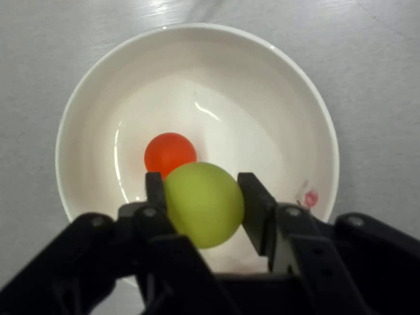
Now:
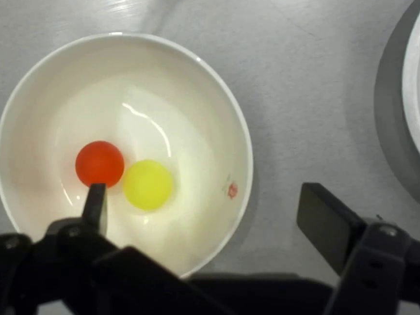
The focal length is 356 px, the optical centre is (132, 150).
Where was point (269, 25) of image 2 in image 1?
[352, 23]
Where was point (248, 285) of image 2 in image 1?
on the gripper
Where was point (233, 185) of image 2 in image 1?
[311, 192]
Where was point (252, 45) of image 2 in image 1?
[332, 44]
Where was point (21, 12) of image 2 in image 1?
[84, 6]
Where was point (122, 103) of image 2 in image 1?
[186, 102]
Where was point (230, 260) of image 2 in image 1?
hidden
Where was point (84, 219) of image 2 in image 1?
on the gripper
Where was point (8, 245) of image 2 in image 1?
on the gripper
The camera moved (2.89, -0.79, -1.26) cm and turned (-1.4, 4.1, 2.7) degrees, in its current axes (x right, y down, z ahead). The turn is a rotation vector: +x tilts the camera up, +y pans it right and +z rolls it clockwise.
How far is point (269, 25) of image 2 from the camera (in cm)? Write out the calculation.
Match in image 1: (352, 23)
Lens distortion: small
Corrected for the turn = (352, 23) rotated by (1.4, -4.1, -2.7) degrees = (314, 9)
Shift in x = 314 − 269 = 45 px
Pixels from centre = 314 − 132 = 182 px
Depth = (focal length × move right − pixels from centre × move ahead) / shift = (356 × 2.89 − 182 × (-1.26)) / 45 = (1028.84 − (-229.32)) / 45 = 1258.16 / 45 = 28.0 cm
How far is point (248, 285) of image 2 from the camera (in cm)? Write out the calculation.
Match in image 1: it moves with the camera, so can't triangulate
Estimated depth ≈ 9.3 cm
